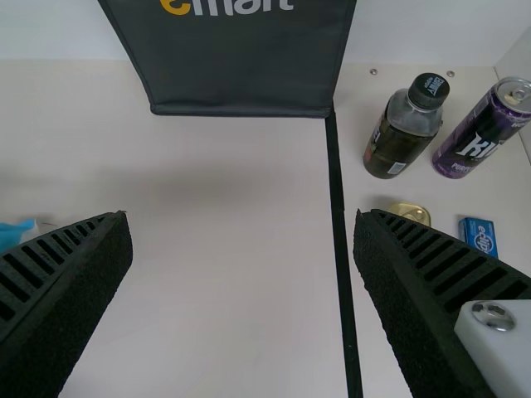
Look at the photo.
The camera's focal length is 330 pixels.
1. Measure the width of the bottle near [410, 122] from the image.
6.8 cm
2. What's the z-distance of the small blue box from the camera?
43.3 cm
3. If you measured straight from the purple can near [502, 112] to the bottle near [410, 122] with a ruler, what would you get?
9.9 cm
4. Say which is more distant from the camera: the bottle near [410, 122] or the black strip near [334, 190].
the black strip
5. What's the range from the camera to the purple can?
36.6 cm
